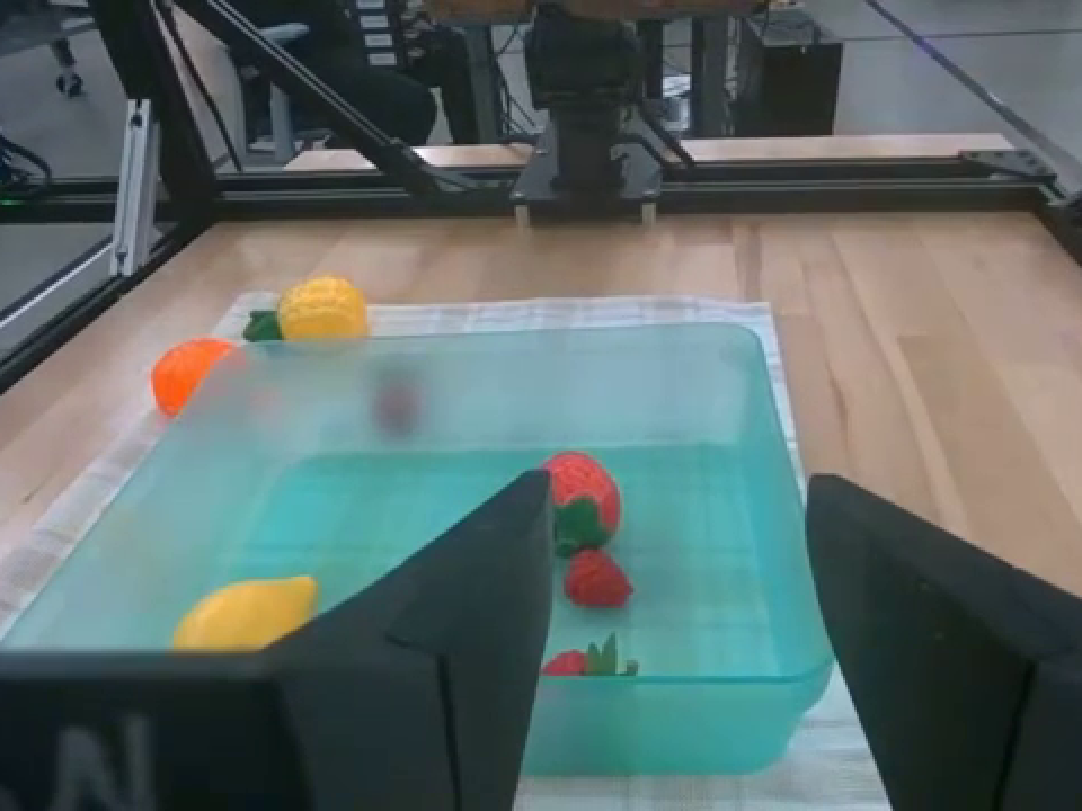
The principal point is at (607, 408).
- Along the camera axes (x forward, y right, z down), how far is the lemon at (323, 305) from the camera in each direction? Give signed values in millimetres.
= (440, -168, -60)
